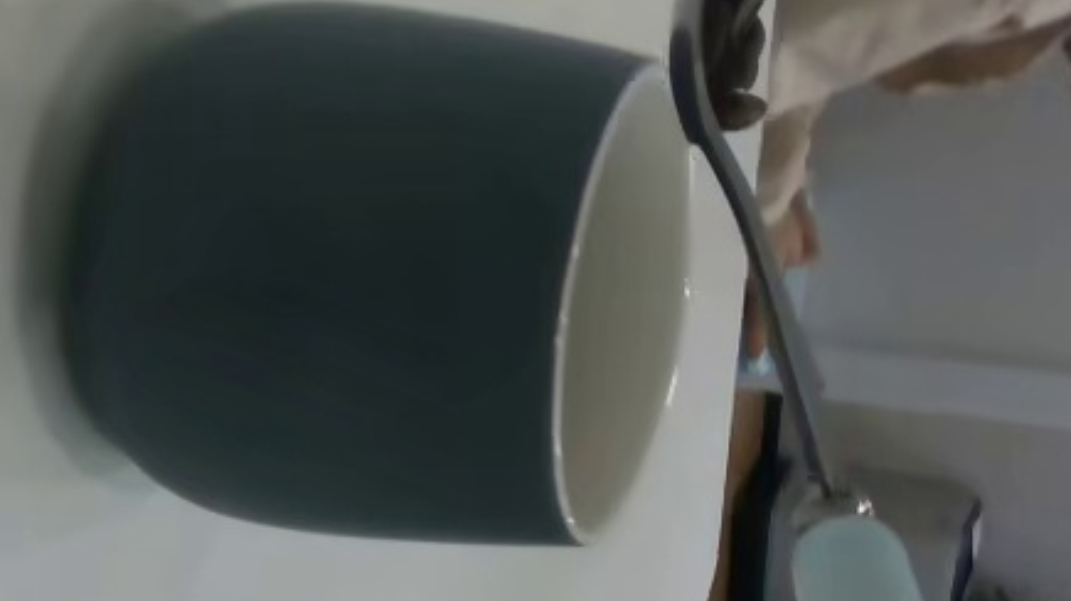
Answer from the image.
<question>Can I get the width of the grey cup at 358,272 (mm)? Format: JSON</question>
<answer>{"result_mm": 117}</answer>
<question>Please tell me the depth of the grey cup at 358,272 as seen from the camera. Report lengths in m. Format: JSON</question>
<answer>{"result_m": 0.238}</answer>
